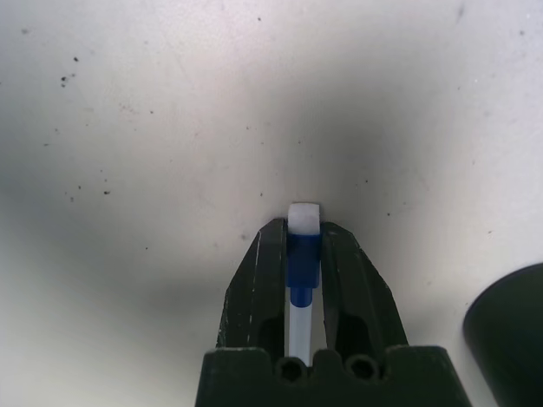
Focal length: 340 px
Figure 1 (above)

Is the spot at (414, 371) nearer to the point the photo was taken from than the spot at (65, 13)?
Yes
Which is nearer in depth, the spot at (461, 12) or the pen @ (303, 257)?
The spot at (461, 12)
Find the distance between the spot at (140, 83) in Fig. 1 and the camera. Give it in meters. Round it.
Around 0.10 m
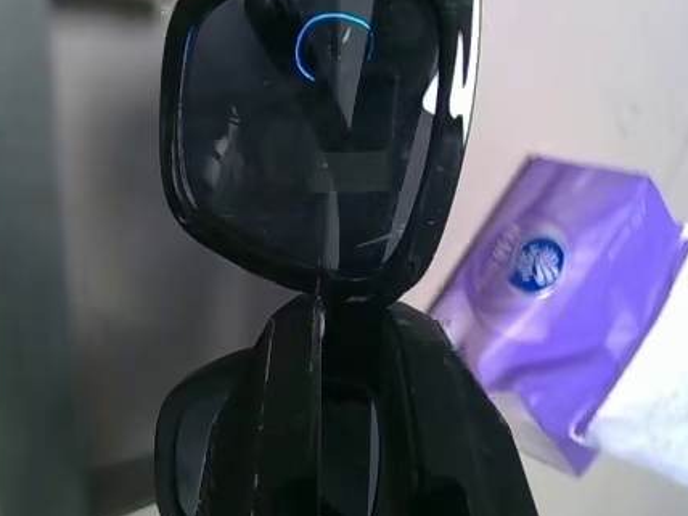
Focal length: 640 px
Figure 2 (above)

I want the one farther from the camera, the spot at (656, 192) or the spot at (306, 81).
The spot at (656, 192)
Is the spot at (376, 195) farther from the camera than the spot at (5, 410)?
No
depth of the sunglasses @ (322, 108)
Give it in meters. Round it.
Around 0.11 m
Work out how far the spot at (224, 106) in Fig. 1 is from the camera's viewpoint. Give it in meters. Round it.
Around 0.10 m
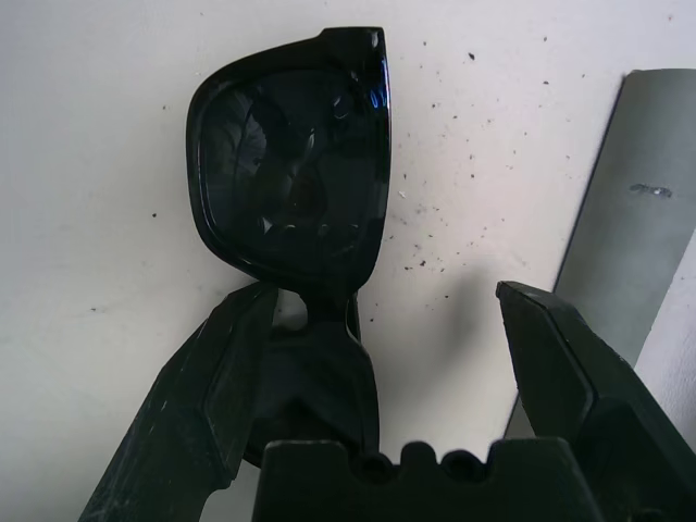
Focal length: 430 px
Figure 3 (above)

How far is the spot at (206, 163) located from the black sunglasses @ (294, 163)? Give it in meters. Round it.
Around 0.02 m
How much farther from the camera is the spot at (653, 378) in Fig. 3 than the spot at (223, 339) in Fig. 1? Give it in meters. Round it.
0.11 m
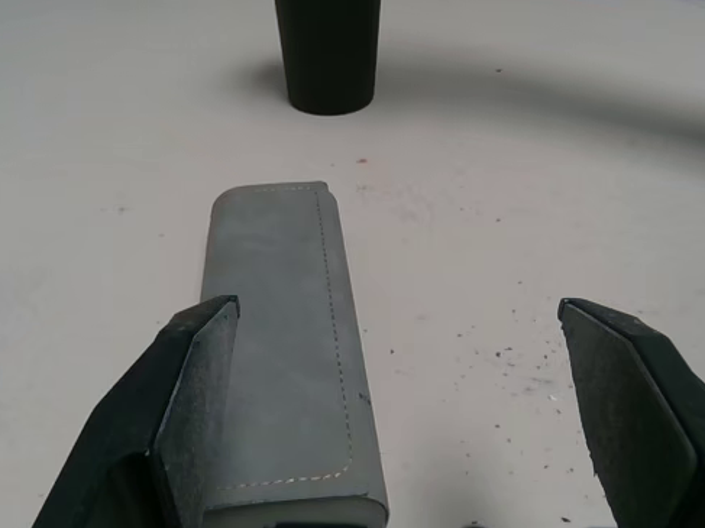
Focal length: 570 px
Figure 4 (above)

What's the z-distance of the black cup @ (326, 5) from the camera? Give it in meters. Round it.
Around 0.32 m
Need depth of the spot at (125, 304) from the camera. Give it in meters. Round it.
Around 0.24 m
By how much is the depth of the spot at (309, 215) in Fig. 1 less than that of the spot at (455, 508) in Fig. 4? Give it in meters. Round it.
0.06 m
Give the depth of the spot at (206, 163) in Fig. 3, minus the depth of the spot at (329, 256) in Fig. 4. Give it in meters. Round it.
-0.11 m
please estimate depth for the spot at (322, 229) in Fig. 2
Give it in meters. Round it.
Around 0.12 m
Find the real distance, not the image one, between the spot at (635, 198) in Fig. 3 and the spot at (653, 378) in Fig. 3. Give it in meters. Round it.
Around 0.10 m
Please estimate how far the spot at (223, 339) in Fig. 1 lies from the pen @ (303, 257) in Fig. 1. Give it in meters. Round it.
Around 0.04 m
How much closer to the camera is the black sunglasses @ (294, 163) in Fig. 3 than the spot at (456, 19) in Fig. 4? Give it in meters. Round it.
0.41 m
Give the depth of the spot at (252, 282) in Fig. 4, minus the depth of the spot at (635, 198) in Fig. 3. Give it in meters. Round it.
0.08 m
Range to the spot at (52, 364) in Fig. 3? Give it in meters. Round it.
Around 0.12 m
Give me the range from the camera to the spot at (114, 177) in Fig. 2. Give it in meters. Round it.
Around 0.17 m
